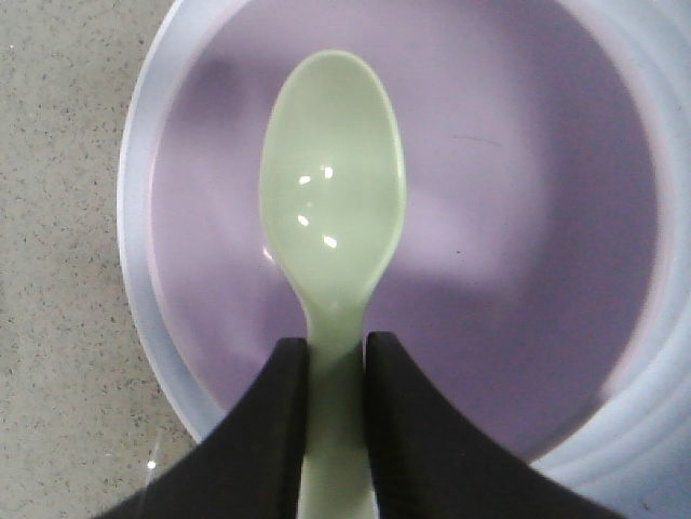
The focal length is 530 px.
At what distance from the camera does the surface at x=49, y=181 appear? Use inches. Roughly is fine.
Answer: 11
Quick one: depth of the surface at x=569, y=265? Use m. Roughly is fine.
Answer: 0.15
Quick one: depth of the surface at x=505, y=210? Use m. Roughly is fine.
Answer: 0.17
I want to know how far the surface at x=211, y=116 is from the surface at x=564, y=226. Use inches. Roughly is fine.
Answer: 5
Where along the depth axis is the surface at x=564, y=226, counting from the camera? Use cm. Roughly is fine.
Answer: 16
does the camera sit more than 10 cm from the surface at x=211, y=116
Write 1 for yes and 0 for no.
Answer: 1
